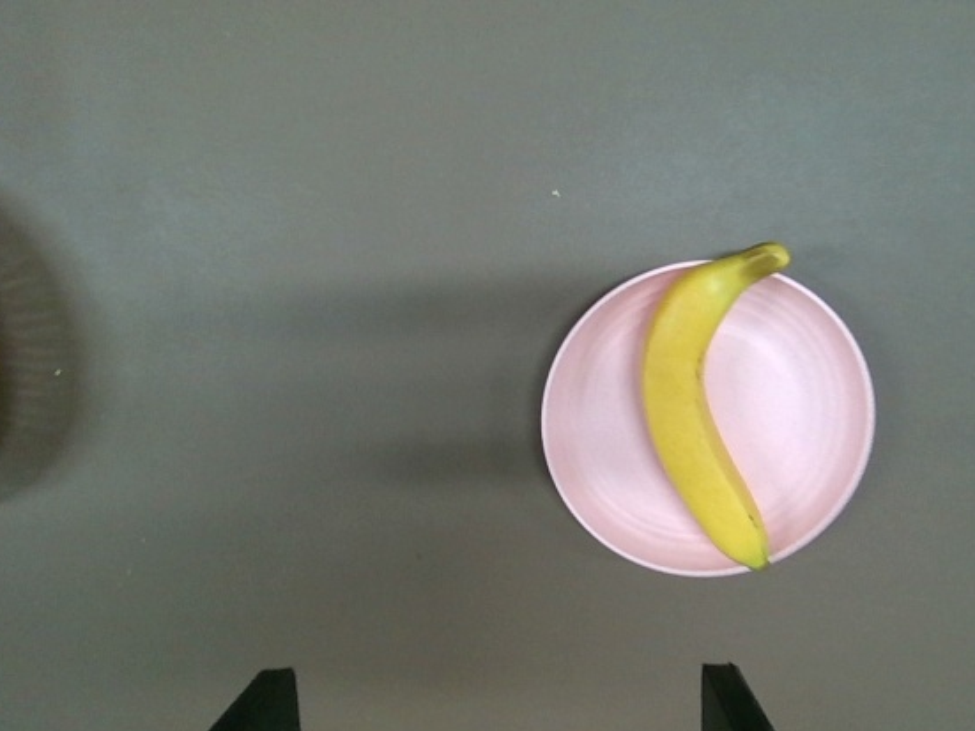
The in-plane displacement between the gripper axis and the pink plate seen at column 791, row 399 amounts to 163 mm to the right and 47 mm up.
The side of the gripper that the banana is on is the right.
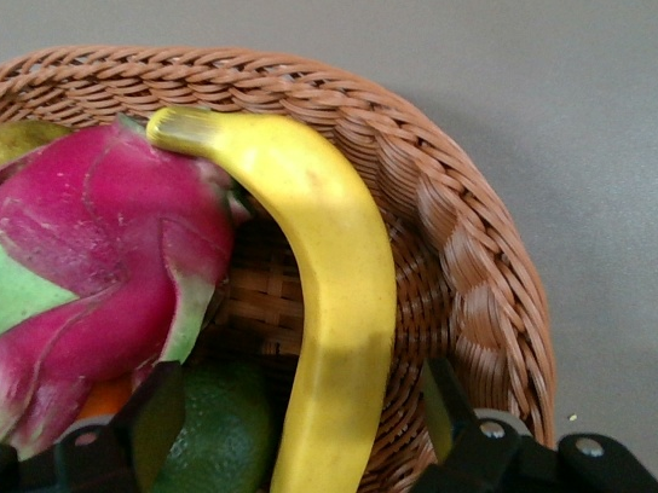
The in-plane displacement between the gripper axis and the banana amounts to 2 mm to the right and 63 mm up.
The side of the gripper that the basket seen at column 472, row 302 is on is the right.
